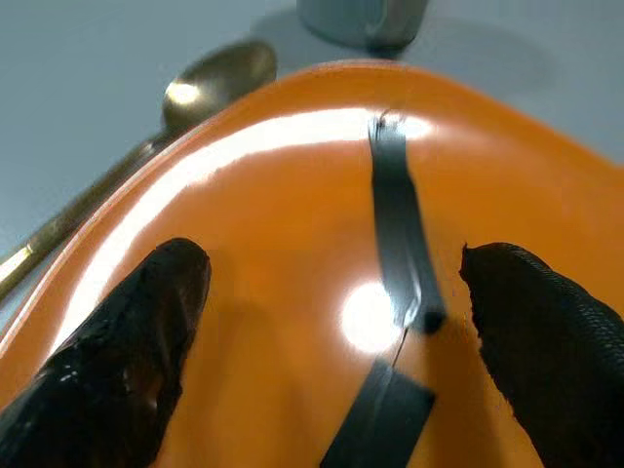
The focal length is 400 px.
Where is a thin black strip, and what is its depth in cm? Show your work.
Pixel: (377, 436)
Endpoints: (349, 413), (414, 447)
Size in pixels = sqrt((414 - 349)^2 + (447 - 413)^2) = 73 px
Physical size: about 1.7 cm
Depth = focal length * physical size / size in pixels = 400 * 1.7 / 73 = 9.3 cm
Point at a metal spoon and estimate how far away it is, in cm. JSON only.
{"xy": [241, 67], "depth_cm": 16.2}
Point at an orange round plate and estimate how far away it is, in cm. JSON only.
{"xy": [265, 185], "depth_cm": 13.6}
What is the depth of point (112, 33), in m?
0.197
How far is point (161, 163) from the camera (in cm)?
13.1
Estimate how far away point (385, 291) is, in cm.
11.8
